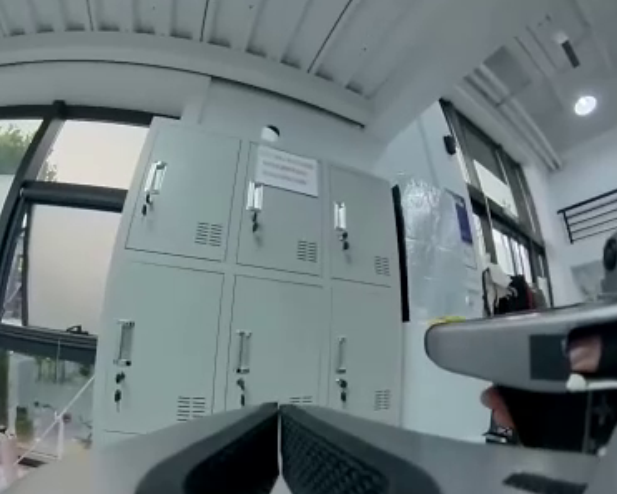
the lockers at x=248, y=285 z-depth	2 ft
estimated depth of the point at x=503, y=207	11 ft
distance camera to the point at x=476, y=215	10 ft
